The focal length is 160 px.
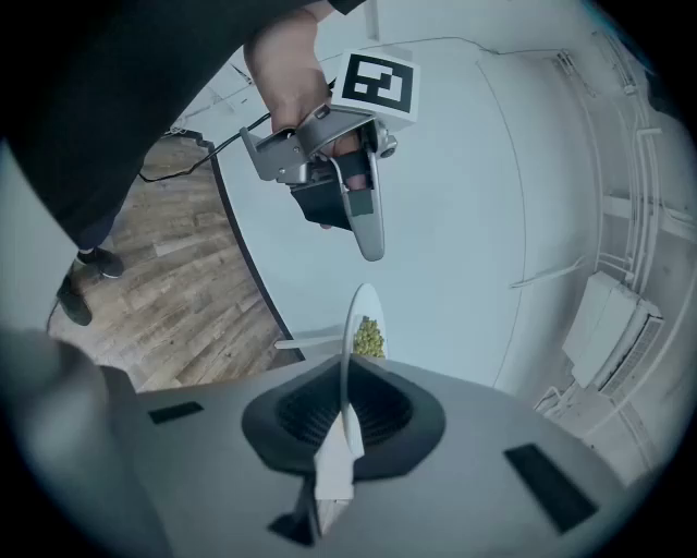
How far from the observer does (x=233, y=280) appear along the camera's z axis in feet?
3.595

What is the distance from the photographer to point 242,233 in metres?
1.148

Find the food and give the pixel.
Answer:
(371,338)

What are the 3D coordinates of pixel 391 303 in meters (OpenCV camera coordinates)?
(0.322, 0.193, 1.169)

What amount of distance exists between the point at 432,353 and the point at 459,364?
0.358 meters

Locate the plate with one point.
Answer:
(358, 316)

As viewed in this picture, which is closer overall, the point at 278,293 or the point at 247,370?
the point at 247,370

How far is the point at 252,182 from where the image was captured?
0.987 m

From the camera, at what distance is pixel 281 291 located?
1284mm

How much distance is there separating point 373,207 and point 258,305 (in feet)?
4.612

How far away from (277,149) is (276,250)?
3.711 ft

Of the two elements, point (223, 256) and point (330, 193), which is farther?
point (223, 256)

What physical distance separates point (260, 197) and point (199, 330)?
0.959 m

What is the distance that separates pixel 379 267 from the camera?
1086 millimetres

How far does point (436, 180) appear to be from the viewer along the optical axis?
83.7 centimetres

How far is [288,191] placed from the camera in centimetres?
98.3

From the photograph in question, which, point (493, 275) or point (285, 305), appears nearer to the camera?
point (493, 275)

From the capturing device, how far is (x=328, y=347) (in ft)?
4.565

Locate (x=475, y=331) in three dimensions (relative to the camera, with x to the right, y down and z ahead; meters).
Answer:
(1.076, 0.461, 1.143)
